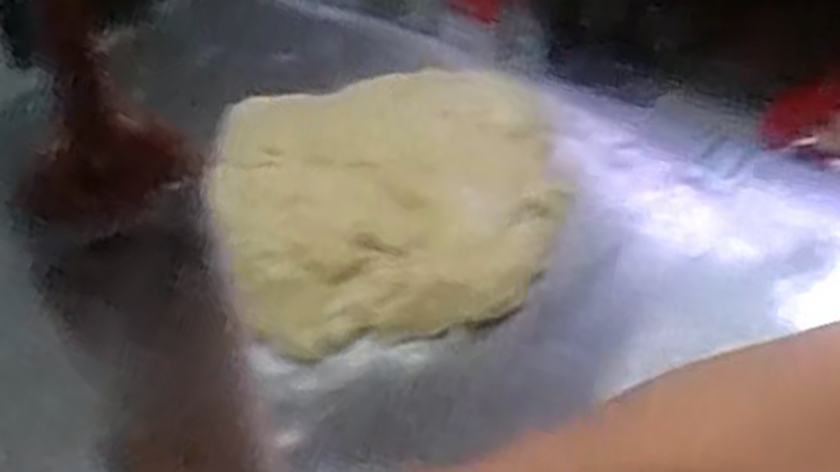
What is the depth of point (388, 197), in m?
0.716
